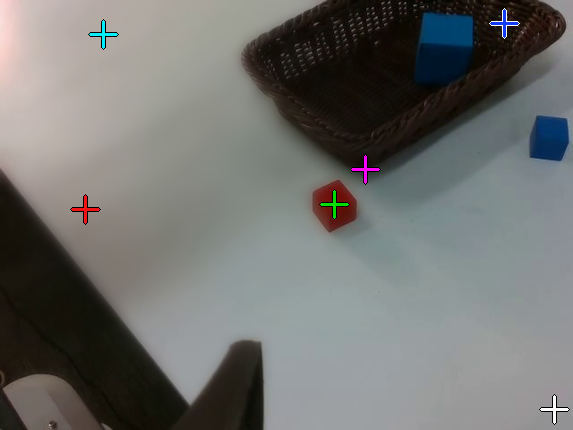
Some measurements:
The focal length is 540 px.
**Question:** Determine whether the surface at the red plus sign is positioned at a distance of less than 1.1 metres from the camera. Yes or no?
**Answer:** Yes.

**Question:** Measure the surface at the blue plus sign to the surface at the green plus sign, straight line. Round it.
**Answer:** Straight line: 0.31 metres.

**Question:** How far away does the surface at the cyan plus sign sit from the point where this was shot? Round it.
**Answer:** It's roughly 0.71 metres from the lens.

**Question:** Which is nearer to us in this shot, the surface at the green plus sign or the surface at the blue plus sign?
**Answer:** The nearer one is the surface at the green plus sign.

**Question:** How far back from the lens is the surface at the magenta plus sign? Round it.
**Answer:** It's about 0.53 metres away.

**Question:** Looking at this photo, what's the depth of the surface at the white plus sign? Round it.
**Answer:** About 0.38 metres from the camera.

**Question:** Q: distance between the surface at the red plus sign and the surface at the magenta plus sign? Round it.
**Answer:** Straight line: 0.27 metres.

